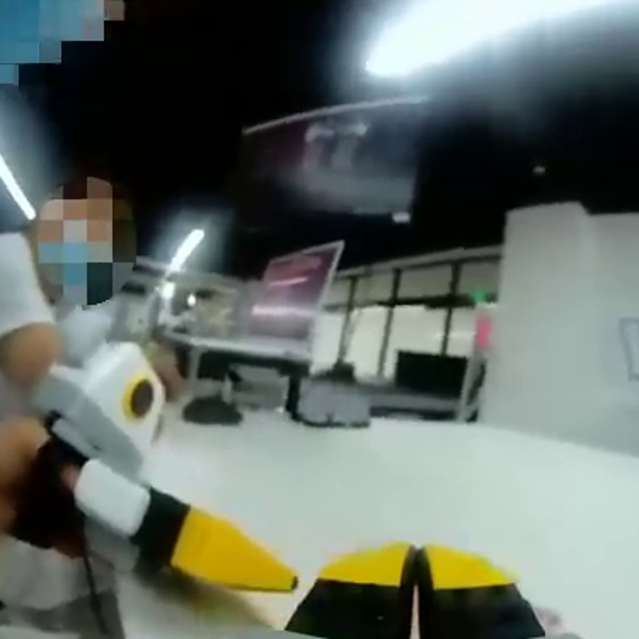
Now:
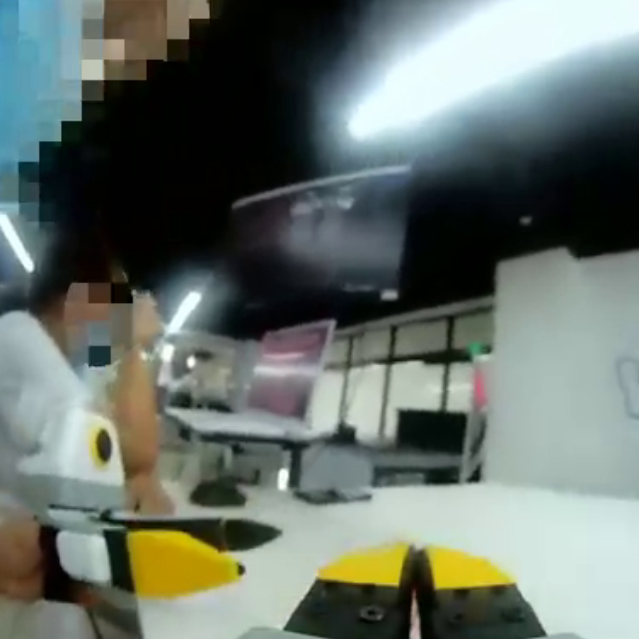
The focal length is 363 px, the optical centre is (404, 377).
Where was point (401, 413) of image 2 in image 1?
[400, 354]
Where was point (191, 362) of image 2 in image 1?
[191, 300]
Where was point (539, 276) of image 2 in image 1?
[549, 228]
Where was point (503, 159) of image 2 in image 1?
[520, 108]
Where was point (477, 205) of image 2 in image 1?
[491, 152]
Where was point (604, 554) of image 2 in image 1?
[606, 498]
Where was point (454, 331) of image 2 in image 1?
[458, 278]
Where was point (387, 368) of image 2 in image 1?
[389, 311]
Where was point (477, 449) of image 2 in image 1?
[476, 393]
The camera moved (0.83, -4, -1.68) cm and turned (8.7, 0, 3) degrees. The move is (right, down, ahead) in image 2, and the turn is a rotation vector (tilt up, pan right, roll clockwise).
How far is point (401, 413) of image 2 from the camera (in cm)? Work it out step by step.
Match in image 1: (400, 354)
Lens distortion: small
With the camera's turn undone = (400, 354) rotated by (-8.7, 0, -3) degrees = (400, 409)
Disparity in y = 409 - 413 = -4 px, too small to triangulate
Depth ~ 458.1 cm
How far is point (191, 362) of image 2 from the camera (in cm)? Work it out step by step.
Match in image 1: (191, 300)
Lens distortion: too large to triangulate
Depth ~ 458.6 cm
